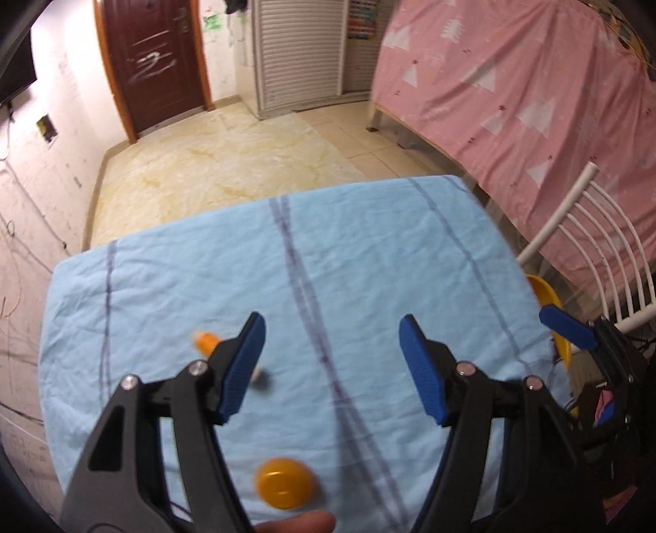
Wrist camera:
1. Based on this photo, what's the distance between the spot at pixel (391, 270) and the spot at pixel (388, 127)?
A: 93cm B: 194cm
B
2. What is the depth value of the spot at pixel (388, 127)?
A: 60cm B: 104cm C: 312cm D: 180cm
D
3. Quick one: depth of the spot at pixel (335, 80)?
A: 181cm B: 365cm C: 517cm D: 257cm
A
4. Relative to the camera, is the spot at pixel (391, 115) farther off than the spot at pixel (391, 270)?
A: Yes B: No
A
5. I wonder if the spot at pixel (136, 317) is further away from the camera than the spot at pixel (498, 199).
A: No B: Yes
A
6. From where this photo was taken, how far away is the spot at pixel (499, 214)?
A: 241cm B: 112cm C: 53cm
B
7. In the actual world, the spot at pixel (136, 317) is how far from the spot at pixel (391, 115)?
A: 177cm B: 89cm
A
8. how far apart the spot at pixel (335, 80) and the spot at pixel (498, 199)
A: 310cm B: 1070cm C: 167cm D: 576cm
C
